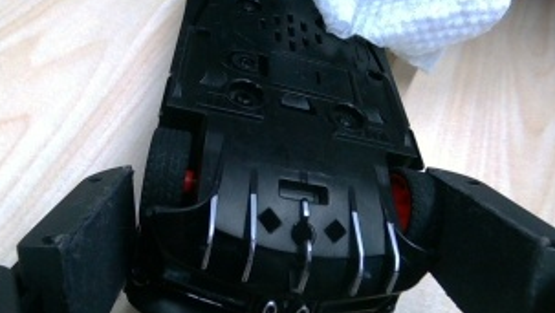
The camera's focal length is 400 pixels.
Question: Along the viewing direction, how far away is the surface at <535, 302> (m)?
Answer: 0.067 m

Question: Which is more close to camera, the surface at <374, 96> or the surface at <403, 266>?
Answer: the surface at <403, 266>

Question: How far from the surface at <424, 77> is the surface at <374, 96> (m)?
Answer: 0.085 m

